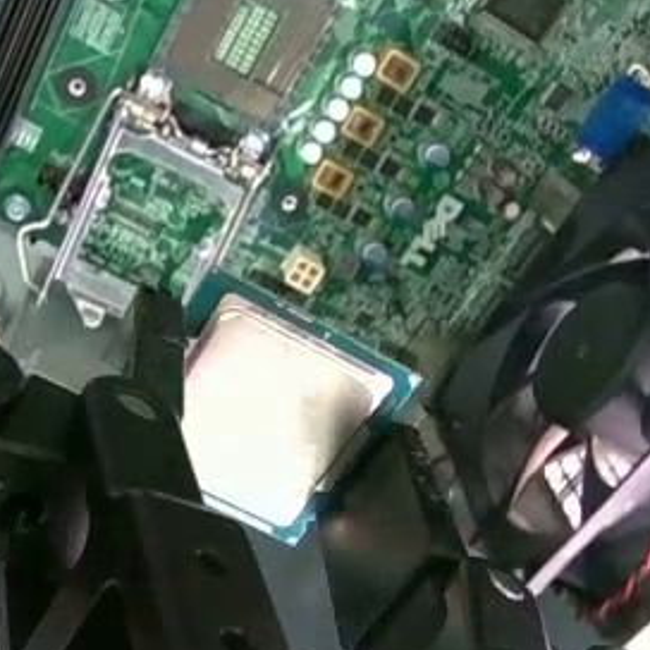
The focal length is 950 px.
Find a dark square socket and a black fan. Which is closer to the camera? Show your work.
Dark square socket: at (249, 34), depth ≈ 27.4 cm
Black fan: at (641, 393), depth ≈ 21.0 cm
Comparison: 21.0 < 27.4
Answer: black fan
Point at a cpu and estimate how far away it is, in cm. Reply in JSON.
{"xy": [273, 407], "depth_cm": 14.8}
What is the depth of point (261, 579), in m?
0.09
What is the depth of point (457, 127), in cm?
29.1
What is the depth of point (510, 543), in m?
0.22
